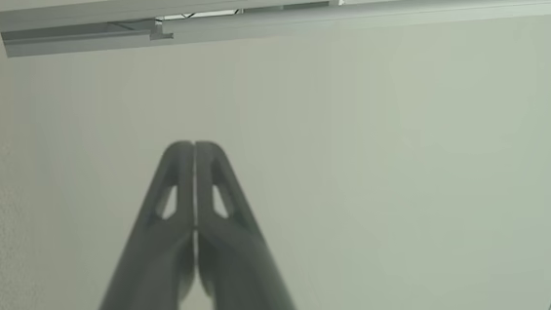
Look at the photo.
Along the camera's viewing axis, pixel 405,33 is 764 mm out.
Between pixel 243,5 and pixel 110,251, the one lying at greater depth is pixel 110,251.
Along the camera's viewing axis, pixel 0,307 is 286 mm out.
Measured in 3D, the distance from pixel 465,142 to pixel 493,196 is 142 mm.
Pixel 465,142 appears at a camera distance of 886 mm.
